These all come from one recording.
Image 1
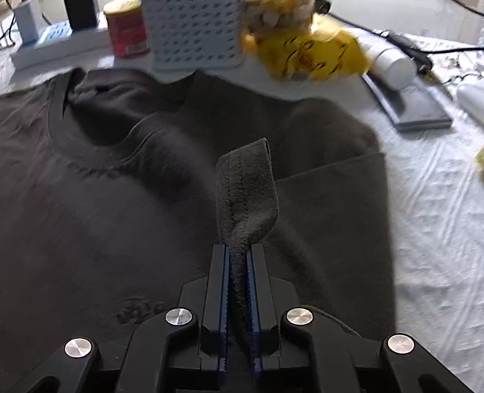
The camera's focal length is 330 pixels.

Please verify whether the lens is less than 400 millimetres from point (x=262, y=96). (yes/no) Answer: yes
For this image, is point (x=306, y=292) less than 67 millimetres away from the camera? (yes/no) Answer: no
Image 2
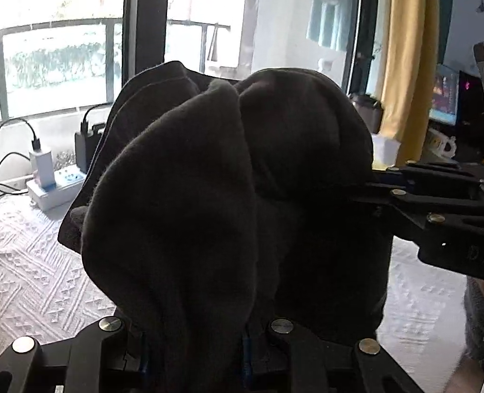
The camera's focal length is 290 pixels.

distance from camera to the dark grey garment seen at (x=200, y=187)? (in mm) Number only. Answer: 85
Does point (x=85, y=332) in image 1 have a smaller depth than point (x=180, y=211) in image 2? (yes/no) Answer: no
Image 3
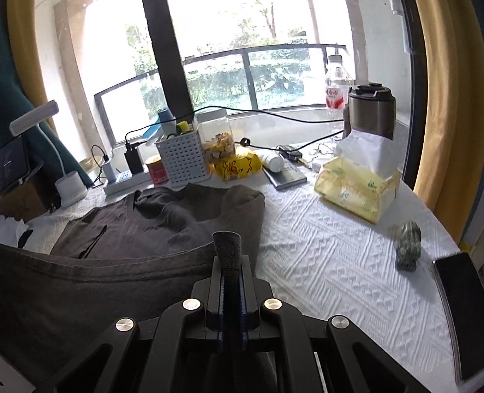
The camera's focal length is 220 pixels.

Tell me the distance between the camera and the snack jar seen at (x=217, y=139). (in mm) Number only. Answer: 439
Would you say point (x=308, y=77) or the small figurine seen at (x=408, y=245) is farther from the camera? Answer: point (x=308, y=77)
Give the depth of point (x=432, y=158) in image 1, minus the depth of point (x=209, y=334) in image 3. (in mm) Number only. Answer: 161
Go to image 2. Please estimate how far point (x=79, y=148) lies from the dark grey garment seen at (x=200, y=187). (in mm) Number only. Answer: 421
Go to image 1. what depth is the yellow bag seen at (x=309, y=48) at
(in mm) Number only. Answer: 263
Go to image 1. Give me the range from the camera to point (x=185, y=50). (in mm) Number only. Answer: 293
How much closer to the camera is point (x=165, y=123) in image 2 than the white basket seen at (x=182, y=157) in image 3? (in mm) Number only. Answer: 363
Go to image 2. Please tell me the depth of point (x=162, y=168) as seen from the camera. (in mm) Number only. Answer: 81
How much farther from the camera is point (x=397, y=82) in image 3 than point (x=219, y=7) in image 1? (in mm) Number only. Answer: 1132
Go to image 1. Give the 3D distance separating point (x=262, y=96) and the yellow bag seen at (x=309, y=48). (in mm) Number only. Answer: 64
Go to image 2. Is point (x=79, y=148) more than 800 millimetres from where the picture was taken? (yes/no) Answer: no
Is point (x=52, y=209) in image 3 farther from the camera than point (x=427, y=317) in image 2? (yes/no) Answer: yes
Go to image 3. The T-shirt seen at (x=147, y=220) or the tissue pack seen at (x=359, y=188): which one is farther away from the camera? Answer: T-shirt
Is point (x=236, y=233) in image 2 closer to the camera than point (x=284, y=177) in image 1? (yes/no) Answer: yes
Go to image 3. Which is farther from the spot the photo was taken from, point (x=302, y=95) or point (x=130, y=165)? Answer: point (x=302, y=95)
